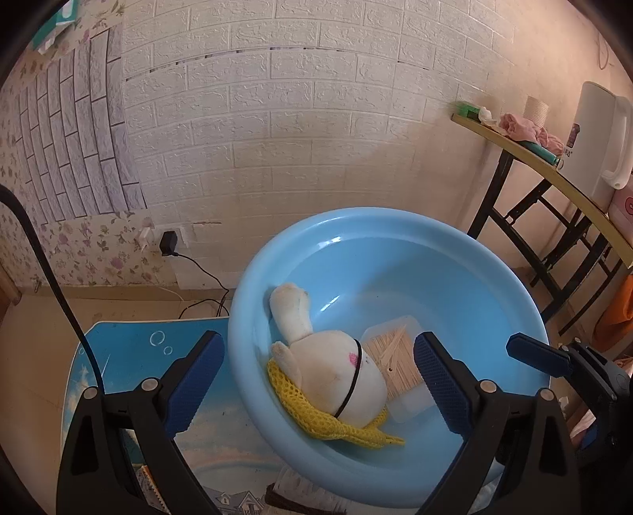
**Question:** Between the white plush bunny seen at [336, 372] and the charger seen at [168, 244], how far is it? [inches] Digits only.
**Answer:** 26.8

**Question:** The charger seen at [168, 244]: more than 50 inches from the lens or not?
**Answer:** no

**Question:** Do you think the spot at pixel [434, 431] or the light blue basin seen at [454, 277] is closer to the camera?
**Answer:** spot at pixel [434, 431]

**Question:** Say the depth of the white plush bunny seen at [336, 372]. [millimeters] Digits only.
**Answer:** 136

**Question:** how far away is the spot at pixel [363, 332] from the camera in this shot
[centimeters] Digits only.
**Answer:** 23.4

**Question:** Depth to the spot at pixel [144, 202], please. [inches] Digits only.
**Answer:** 22.5

